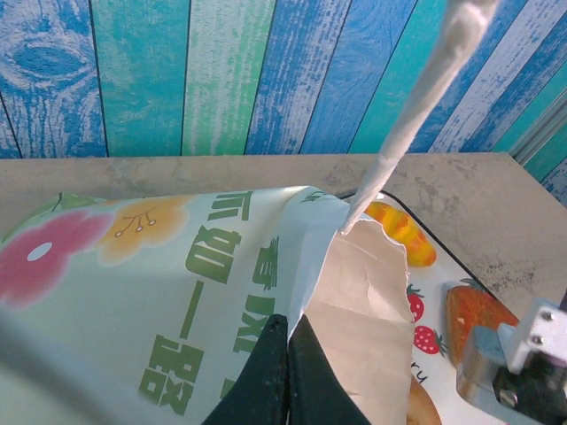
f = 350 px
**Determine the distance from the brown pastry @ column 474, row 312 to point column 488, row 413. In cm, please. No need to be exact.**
~29 cm

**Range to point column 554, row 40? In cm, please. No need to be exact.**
~58 cm

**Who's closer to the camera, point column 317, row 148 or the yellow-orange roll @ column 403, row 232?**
The yellow-orange roll @ column 403, row 232

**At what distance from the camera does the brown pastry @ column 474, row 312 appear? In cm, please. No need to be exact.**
~39 cm

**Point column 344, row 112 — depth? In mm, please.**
~544 mm

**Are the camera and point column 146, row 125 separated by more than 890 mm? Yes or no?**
No

